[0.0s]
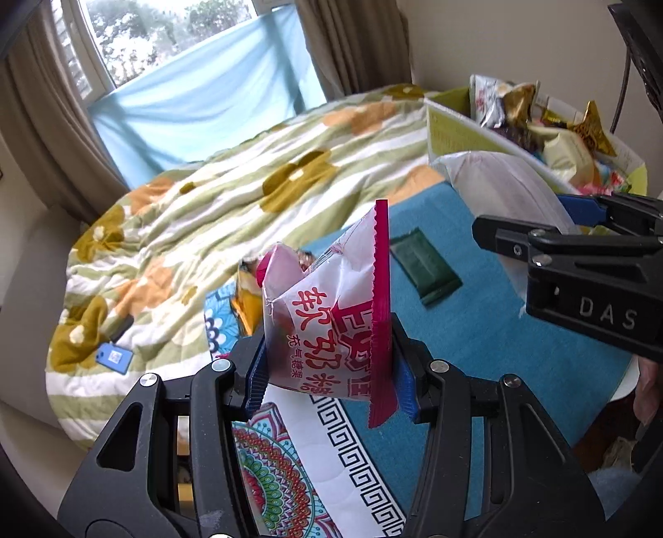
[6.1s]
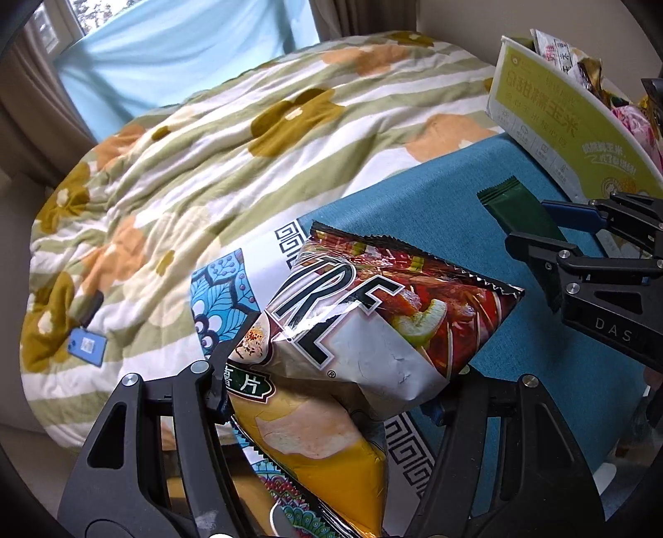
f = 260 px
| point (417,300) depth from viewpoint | 70 mm. |
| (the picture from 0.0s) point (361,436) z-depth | 196 mm. |
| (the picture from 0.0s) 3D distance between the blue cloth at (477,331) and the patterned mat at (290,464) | 239 mm. |
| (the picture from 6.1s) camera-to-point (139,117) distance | 738 mm. |
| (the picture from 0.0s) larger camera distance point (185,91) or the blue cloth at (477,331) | Point (185,91). |
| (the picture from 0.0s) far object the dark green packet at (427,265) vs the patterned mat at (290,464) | The dark green packet. |
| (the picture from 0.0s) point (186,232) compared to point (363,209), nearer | Point (363,209). |
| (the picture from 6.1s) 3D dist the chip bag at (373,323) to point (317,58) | 955 mm. |
